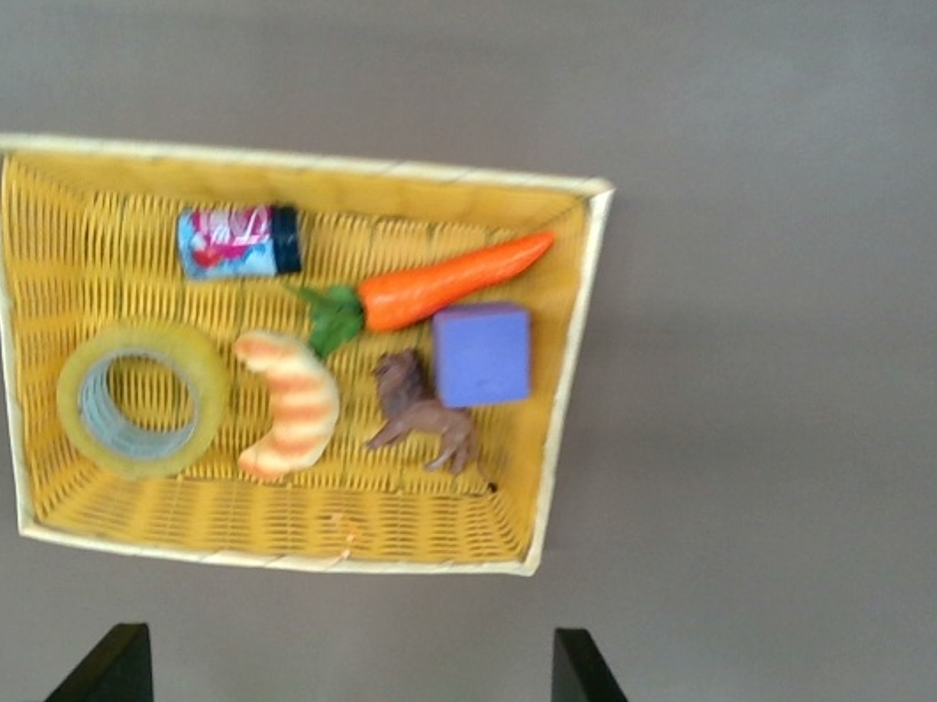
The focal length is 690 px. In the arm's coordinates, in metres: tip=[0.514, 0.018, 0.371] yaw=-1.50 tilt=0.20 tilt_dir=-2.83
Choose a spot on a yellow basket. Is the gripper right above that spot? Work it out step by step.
Yellow basket: pixel (78, 211)
Where the gripper would land: (360, 331)
Offset right in the image ~ -0.193 m
Offset up in the image ~ 0.086 m
Image right, in the arm's axes = (cos(yaw), sin(yaw)) = (cos(-1.50), sin(-1.50)) = (0.071, -0.997)
Image up, in the arm's axes = (-sin(yaw), cos(yaw)) = (0.997, 0.071)
Move = offset right * image right + offset up * image up = -0.193 * (0.071, -0.997) + 0.086 * (0.997, 0.071) = (0.072, 0.199) m
Target = tip + move = (0.514, 0.018) + (0.072, 0.199) = (0.586, 0.217) m
Distance to move = sqrt(0.072**2 + 0.199**2) = 0.212 m
Lined up (within 0.02 m)? 0.212 >= 0.02, so no
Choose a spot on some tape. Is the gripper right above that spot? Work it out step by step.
Tape: pixel (129, 450)
Where the gripper would land: (360, 331)
Offset right in the image ~ -0.170 m
Offset up in the image ~ -0.081 m
Image right, in the arm's axes = (cos(yaw), sin(yaw)) = (cos(-1.50), sin(-1.50)) = (0.071, -0.997)
Image up, in the arm's axes = (-sin(yaw), cos(yaw)) = (0.997, 0.071)
Move = offset right * image right + offset up * image up = -0.170 * (0.071, -0.997) + (-0.081) * (0.997, 0.071) = (-0.093, 0.164) m
Target = tip + move = (0.514, 0.018) + (-0.093, 0.164) = (0.421, 0.182) m
Distance to move = sqrt((-0.093)**2 + 0.164**2) = 0.189 m
Lined up (within 0.02 m)? 0.189 >= 0.02, so no
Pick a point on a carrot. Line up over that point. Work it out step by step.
Carrot: pixel (396, 299)
Where the gripper would land: (360, 331)
Offset right in the image ~ 0.026 m
Offset up in the image ~ 0.024 m
Image right, in the arm's axes = (cos(yaw), sin(yaw)) = (cos(-1.50), sin(-1.50)) = (0.071, -0.997)
Image up, in the arm's axes = (-sin(yaw), cos(yaw)) = (0.997, 0.071)
Move = offset right * image right + offset up * image up = 0.026 * (0.071, -0.997) + 0.024 * (0.997, 0.071) = (0.026, -0.024) m
Target = tip + move = (0.514, 0.018) + (0.026, -0.024) = (0.540, -0.006) m
Distance to move = sqrt(0.026**2 + (-0.024)**2) = 0.035 m
Lined up already (within 0.02 m)? 0.035 >= 0.02, so no
